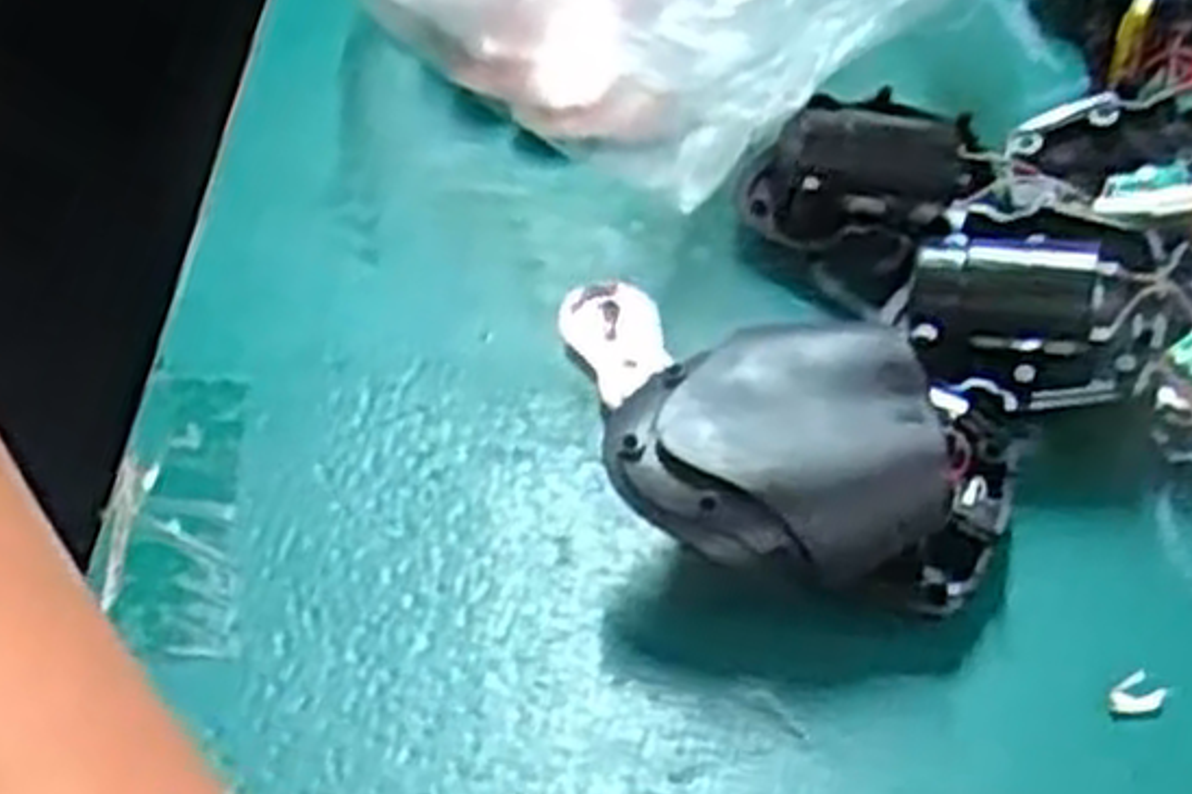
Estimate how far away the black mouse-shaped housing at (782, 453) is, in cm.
31.4
